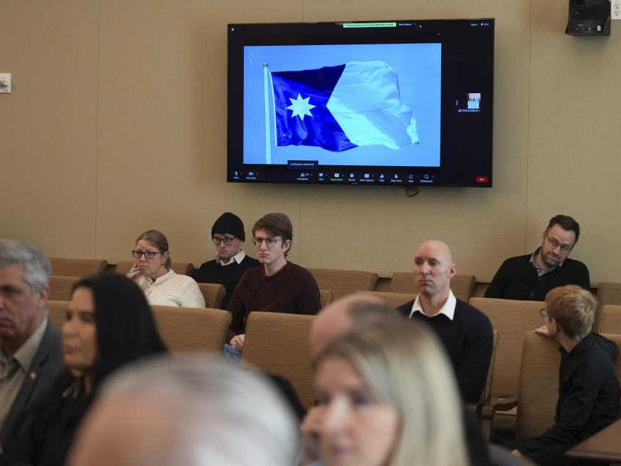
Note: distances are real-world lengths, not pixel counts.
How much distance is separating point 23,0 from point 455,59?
3895 millimetres

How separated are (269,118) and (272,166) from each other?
15.2 inches

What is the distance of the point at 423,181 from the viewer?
21.4 feet

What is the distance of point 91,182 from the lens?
747 cm

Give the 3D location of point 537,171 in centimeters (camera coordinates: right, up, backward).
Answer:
(172, 47, -642)

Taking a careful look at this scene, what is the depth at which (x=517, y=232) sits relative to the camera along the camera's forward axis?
6.49 m

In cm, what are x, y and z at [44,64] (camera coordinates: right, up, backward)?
(-235, 149, -752)

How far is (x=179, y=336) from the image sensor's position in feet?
12.9

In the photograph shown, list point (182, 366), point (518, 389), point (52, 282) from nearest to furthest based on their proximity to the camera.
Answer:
1. point (182, 366)
2. point (518, 389)
3. point (52, 282)

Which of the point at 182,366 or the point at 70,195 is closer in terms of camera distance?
the point at 182,366

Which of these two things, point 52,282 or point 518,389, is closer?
point 518,389

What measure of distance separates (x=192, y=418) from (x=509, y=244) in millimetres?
6132

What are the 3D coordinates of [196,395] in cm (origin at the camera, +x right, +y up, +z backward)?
(-8, -12, -61)

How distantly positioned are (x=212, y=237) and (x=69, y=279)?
130 centimetres

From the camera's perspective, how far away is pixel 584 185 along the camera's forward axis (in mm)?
6329

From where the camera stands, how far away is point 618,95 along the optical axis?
622cm

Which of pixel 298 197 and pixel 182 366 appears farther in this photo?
pixel 298 197

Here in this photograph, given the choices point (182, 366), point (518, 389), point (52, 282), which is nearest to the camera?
point (182, 366)

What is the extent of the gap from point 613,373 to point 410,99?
3429 mm

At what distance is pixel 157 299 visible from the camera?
17.9ft

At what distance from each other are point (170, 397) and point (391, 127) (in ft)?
19.9

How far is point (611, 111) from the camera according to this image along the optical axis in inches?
246

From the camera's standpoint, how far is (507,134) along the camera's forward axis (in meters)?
6.46
